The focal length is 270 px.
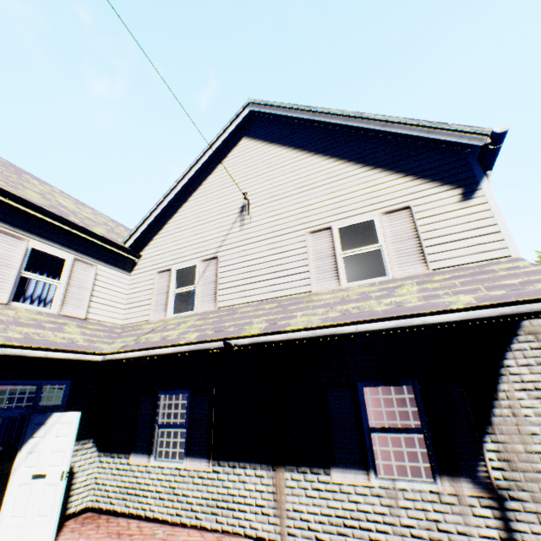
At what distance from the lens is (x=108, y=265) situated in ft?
27.9

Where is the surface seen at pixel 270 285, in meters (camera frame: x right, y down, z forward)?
(0.01, 0.37, 6.72)

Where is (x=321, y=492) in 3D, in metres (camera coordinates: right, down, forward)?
(0.91, 3.95, 4.81)

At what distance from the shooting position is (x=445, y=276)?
16.0 ft

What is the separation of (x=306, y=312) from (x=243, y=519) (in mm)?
4139

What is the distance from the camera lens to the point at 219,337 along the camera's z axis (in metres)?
5.36

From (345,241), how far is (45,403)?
1757 cm

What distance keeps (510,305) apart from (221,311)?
555 centimetres

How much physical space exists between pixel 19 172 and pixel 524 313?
14.8 meters

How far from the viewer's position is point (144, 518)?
6203mm

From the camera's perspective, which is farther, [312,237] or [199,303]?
[199,303]

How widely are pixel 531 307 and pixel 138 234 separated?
32.0 ft

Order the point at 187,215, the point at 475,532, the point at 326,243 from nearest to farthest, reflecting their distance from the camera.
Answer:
1. the point at 475,532
2. the point at 326,243
3. the point at 187,215

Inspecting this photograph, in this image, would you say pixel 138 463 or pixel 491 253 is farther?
pixel 138 463

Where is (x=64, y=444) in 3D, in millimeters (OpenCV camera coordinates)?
(-4355, 3675, 5723)

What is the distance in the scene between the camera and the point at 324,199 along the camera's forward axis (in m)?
6.93

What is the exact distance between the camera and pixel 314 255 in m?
6.47

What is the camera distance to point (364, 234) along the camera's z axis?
8.30 meters

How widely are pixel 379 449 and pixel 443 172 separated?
7.67m

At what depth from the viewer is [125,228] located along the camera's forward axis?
14508 mm

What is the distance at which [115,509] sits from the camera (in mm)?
6402

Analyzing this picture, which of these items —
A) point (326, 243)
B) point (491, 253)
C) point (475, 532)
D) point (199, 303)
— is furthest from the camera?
point (199, 303)

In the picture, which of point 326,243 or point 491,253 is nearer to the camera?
point 491,253
